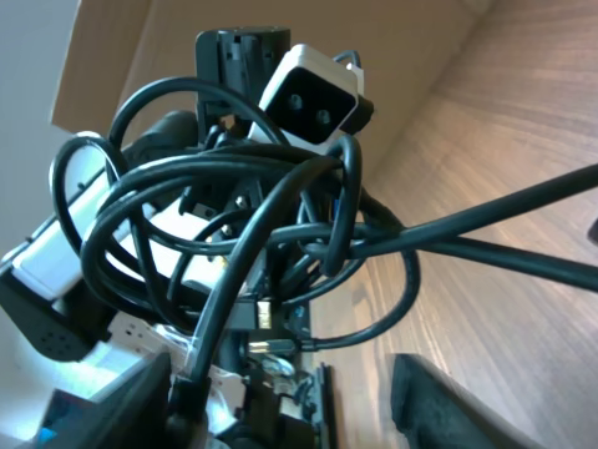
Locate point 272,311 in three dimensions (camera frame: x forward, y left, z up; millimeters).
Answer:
(204, 14, -44)

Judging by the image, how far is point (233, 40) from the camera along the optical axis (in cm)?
28.7

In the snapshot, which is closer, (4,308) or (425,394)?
(425,394)

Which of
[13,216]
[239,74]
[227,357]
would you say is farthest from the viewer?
[13,216]

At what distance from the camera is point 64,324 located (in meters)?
0.406

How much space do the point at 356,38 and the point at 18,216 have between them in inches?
105.45

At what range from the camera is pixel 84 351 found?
1.383ft

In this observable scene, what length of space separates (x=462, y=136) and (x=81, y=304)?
0.598 meters

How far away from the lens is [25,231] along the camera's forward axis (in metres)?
2.655

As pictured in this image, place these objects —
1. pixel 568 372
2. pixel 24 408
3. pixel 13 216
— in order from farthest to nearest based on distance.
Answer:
1. pixel 24 408
2. pixel 13 216
3. pixel 568 372

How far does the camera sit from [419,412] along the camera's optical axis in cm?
8.2

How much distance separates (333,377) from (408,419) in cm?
62.4

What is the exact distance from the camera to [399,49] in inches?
33.05

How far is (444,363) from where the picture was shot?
457mm

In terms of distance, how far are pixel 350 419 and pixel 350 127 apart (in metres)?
0.473

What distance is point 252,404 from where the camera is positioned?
0.534 m

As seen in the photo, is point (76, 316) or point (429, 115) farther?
point (429, 115)

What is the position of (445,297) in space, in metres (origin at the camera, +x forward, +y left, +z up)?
(0.511, -0.183, -0.091)

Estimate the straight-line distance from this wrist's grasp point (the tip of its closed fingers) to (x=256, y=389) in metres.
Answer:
0.504

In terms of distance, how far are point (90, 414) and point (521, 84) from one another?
66.5 centimetres

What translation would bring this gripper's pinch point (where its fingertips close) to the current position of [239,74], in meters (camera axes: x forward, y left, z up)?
(0.198, 0.040, 0.144)

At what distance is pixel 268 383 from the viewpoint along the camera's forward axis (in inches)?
23.07

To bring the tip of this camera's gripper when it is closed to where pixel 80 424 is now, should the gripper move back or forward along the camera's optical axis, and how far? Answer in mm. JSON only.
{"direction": "back", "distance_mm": 34}

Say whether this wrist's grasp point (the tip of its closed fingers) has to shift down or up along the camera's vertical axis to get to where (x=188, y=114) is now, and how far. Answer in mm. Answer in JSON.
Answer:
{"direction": "up", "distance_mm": 125}

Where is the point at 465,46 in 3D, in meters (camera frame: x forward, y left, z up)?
(0.811, -0.332, 0.355)

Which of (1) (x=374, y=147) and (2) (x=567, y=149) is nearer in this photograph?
(2) (x=567, y=149)

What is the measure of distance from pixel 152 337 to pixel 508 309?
1.290 feet
